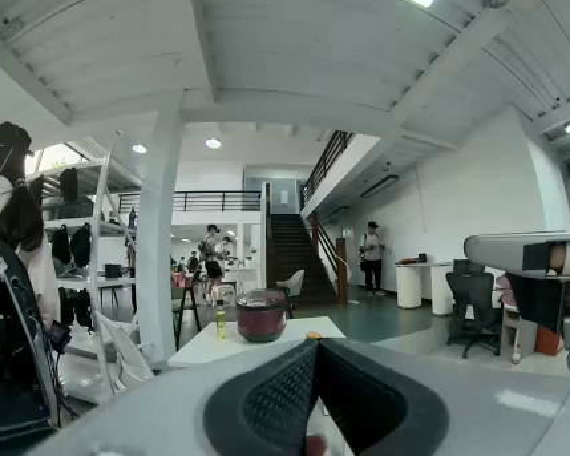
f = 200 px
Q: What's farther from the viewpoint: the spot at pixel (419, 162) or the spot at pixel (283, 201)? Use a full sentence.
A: Of the pair the spot at pixel (419, 162) and the spot at pixel (283, 201), the one farther out is the spot at pixel (283, 201).
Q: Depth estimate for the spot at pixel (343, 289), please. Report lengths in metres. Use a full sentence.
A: The camera depth at the spot at pixel (343, 289) is 3.52 metres.
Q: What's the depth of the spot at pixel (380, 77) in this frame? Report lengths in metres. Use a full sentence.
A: The spot at pixel (380, 77) lies at roughly 1.56 metres from the camera.
